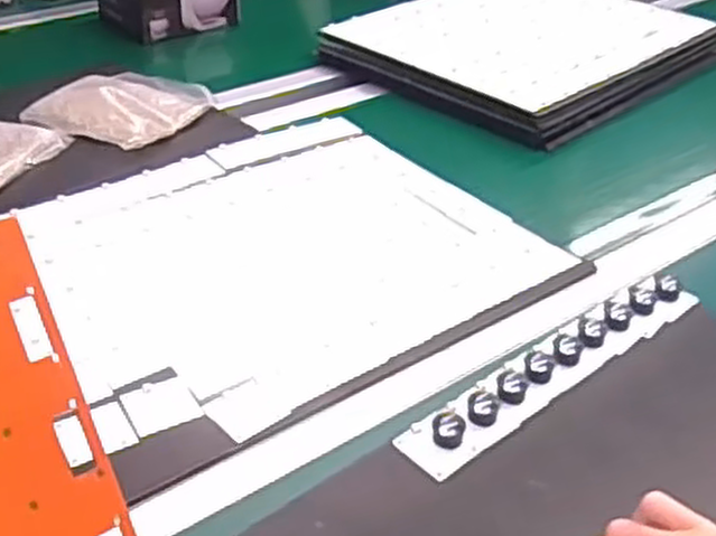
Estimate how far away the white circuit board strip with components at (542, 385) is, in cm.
66.8
